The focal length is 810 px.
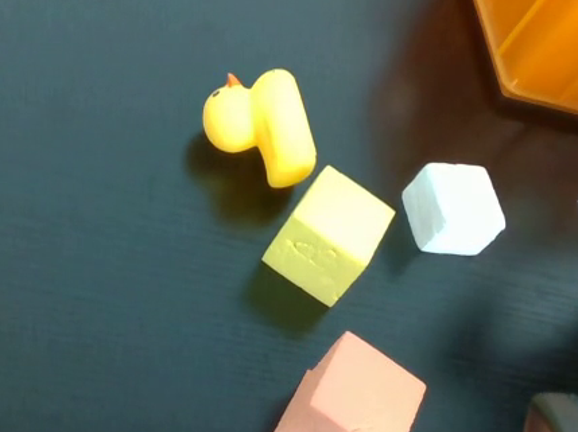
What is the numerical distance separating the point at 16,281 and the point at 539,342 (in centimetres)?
24.1

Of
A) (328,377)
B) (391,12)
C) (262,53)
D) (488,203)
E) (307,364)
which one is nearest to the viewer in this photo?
(328,377)

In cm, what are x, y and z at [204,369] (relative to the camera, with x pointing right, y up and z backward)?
(-3.2, -5.9, -30.8)

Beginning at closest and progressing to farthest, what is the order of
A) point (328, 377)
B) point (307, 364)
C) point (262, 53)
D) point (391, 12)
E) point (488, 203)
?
point (328, 377)
point (307, 364)
point (488, 203)
point (262, 53)
point (391, 12)

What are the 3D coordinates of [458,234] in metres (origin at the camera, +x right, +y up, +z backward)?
(0.079, -0.009, -0.382)

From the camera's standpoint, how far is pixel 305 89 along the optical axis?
1.404 ft

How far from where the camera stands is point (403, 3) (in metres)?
0.513

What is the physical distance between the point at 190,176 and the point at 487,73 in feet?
0.759

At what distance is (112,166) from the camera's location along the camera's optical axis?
347 mm

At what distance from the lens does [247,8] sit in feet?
1.464

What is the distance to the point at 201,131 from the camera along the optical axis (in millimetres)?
379

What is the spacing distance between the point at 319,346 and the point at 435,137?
0.163 meters

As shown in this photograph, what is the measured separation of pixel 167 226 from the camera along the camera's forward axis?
0.340 m

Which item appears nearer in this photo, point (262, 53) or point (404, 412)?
point (404, 412)

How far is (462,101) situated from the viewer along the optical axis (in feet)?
1.572

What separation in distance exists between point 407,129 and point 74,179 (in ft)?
0.622

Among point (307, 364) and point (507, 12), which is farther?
point (507, 12)

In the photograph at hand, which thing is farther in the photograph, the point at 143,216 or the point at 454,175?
the point at 454,175

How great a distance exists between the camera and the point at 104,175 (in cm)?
34.2

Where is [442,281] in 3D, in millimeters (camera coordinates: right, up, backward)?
(73, -31, -388)

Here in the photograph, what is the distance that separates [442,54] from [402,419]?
0.277 meters

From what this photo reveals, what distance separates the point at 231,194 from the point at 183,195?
2.3cm

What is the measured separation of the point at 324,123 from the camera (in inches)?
16.48
